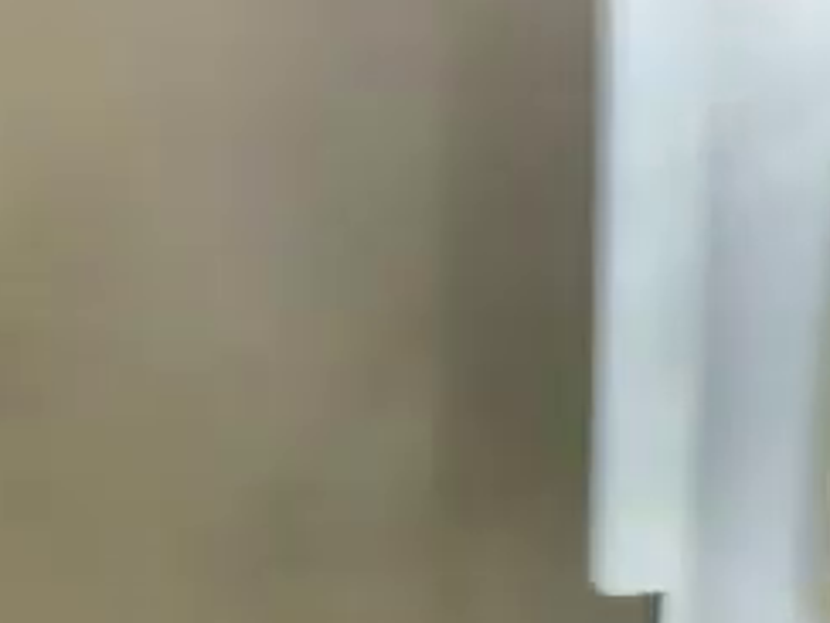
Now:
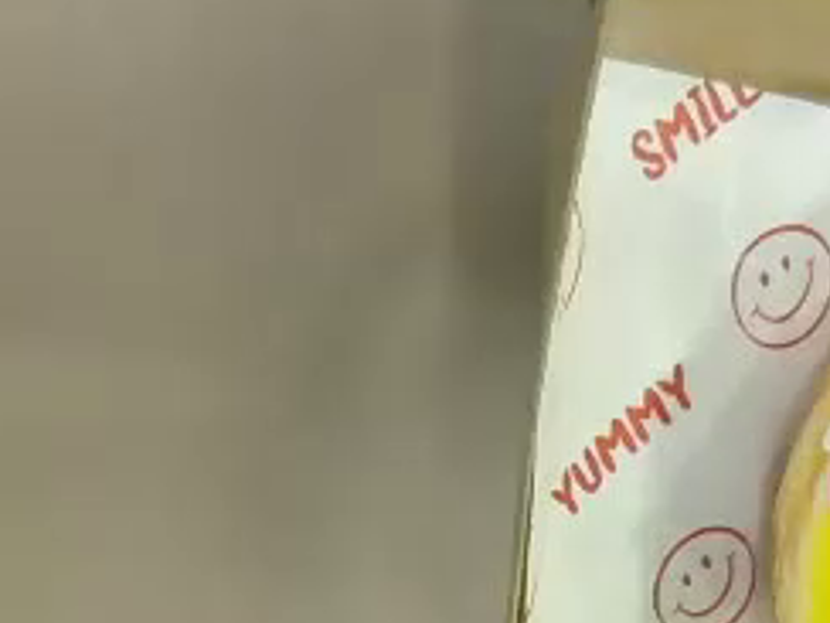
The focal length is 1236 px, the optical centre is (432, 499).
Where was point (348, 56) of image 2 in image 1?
[320, 131]
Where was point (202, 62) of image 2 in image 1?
[150, 145]
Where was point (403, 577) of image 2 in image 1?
out of view
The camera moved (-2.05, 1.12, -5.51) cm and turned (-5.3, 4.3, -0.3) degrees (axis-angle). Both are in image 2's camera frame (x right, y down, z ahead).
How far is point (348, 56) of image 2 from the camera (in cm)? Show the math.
Match in image 1: (320, 131)
Lens distortion: too large to triangulate
Estimated depth: about 29.4 cm
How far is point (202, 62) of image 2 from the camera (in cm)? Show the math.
Match in image 1: (150, 145)
Lens distortion: too large to triangulate
Estimated depth: about 29.4 cm
